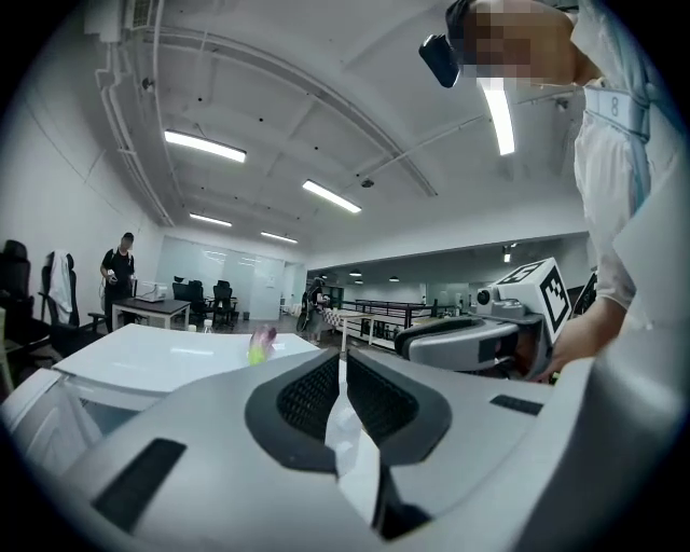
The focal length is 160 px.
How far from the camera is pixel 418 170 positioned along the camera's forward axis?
2.502 metres

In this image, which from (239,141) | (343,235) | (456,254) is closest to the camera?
(239,141)

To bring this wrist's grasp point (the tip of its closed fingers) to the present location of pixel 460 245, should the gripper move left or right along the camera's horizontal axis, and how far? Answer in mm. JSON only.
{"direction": "right", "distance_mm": 2211}

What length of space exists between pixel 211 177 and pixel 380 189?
4189mm

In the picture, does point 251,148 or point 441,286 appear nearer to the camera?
point 251,148

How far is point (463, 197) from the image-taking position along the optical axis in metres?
2.675

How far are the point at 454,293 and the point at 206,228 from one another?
8032mm

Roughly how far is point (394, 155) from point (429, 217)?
1.549 meters

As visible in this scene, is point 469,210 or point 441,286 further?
point 441,286

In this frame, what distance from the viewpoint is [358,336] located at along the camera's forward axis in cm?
424.5

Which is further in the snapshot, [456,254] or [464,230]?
[456,254]

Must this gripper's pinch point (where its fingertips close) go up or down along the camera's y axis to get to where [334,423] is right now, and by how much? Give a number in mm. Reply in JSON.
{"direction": "down", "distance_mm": 183}

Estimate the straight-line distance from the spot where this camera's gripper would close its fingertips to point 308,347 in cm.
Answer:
31.6

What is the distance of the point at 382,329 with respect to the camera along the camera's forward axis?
4.081 metres

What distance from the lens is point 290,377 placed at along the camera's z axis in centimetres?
6.8

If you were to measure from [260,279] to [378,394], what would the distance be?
5.923 metres

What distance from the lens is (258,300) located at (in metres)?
5.049

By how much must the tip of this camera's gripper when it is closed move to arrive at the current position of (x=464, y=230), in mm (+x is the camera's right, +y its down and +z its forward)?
(2281, -891, 2582)

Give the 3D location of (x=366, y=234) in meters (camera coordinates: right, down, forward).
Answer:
(0.567, -1.081, 4.416)

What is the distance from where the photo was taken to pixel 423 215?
3295mm

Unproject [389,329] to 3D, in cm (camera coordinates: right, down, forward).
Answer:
(112.5, 142.7, 394.9)

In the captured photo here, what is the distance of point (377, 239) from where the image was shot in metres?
4.143

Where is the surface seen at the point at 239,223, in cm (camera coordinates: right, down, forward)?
(-372.4, -175.8, 504.0)

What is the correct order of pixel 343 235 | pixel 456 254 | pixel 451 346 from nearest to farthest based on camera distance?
pixel 451 346, pixel 456 254, pixel 343 235

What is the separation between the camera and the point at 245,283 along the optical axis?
491.0cm

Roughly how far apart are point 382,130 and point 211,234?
568.0 cm

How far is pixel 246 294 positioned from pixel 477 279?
6872mm
